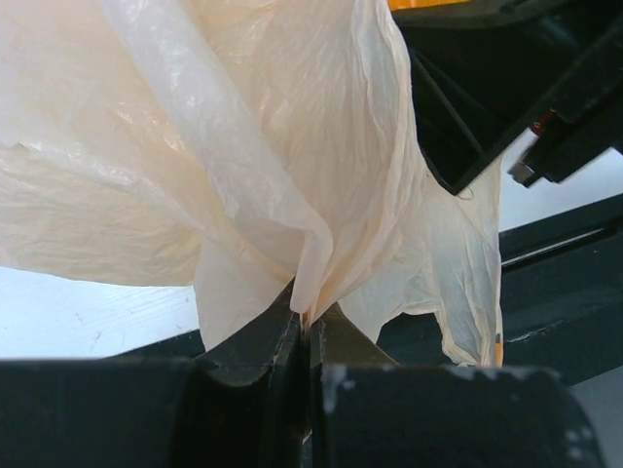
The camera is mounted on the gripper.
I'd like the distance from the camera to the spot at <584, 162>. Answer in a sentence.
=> It's roughly 13.4 cm from the lens.
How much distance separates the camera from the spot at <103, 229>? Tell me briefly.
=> 25.6 cm from the camera.
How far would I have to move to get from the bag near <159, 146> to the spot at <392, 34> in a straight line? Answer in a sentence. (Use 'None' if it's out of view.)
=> I get 14.4 cm.
